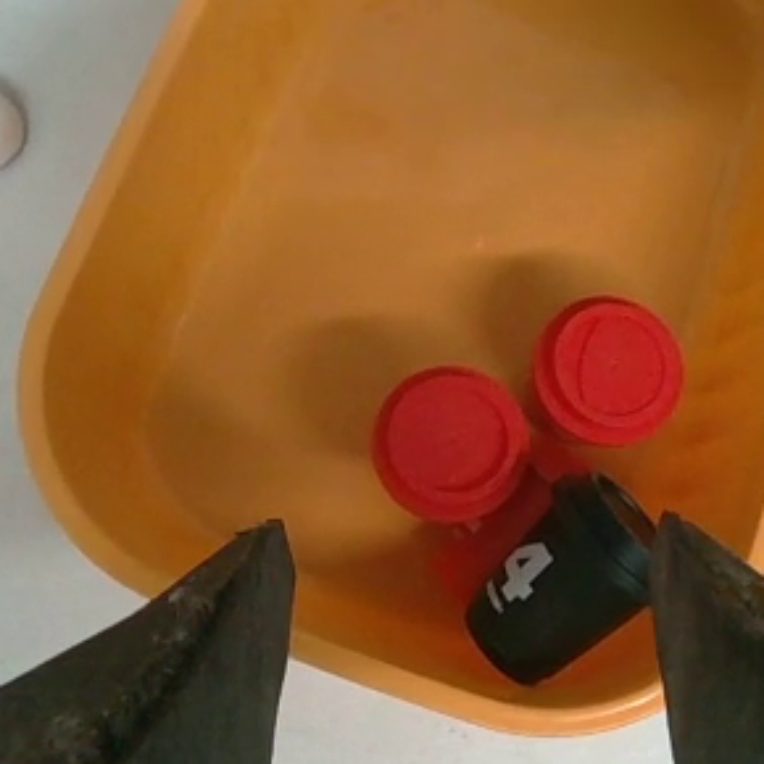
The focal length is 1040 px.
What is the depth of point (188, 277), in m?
0.279
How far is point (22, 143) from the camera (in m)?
0.289
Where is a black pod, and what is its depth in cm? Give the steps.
Position in the image: (559, 578)
Opposite edges: (488, 659), (639, 509)
Apparent span = √((639 − 488)² + (659 − 509)²) = 213 px
Real span ≈ 4.7 cm
Distance = focal length × real span / apparent span = 1040 × 4.7 / 213 = 22.9 cm
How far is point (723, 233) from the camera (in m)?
0.296
